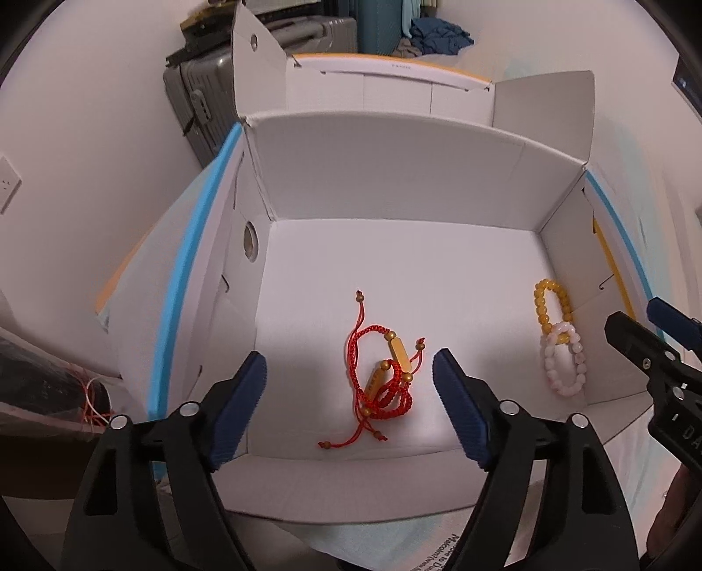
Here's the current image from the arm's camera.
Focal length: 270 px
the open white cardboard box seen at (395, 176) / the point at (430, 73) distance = 0.271 m.
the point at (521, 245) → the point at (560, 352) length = 0.132 m.
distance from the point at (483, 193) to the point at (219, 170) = 0.238 m.
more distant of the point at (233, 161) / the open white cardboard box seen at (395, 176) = The open white cardboard box seen at (395, 176).
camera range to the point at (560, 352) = 0.211 m.
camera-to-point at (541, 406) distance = 0.189 m.
